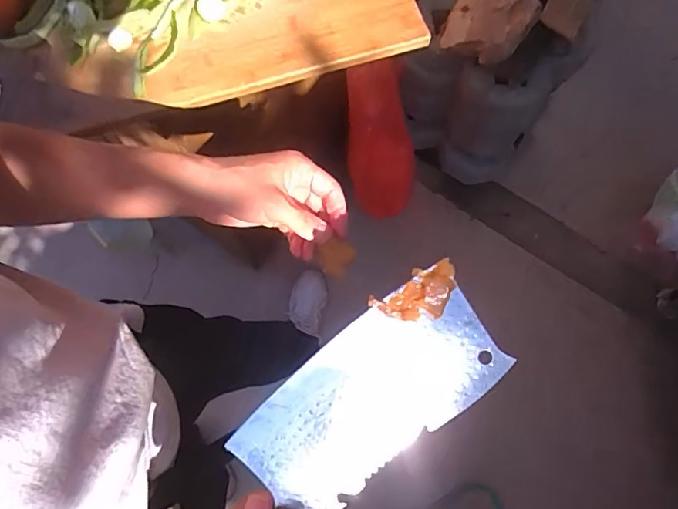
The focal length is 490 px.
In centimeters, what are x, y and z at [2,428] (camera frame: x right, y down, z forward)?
(-16.8, 8.7, 24.3)

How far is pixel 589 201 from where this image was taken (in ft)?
4.54

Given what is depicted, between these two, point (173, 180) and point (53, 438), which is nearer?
point (53, 438)

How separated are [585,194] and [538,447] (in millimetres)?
712

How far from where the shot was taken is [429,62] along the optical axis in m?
1.09

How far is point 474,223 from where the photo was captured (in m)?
1.34

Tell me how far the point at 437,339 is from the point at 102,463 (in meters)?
0.24

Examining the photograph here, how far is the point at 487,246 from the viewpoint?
132.8 cm

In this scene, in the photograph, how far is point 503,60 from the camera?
1.01 metres

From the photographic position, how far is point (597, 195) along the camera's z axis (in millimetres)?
1372

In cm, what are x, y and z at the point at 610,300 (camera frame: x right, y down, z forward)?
(73.3, 12.4, 132.5)

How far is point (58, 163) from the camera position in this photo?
0.38m

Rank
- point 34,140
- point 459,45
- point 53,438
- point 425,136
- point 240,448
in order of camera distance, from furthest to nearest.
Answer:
point 425,136 → point 459,45 → point 34,140 → point 240,448 → point 53,438

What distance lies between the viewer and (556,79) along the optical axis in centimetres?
116.3

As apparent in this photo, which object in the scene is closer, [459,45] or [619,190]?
[459,45]

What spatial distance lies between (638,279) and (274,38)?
1.14 meters

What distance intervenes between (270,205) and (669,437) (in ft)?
4.18

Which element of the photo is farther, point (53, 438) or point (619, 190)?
point (619, 190)

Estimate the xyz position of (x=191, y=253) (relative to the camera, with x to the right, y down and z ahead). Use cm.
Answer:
(-37.9, -0.3, 125.6)

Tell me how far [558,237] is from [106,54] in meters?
1.14

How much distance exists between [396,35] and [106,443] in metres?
0.52

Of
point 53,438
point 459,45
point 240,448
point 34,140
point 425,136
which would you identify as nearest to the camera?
point 53,438

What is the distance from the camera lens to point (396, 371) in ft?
1.07
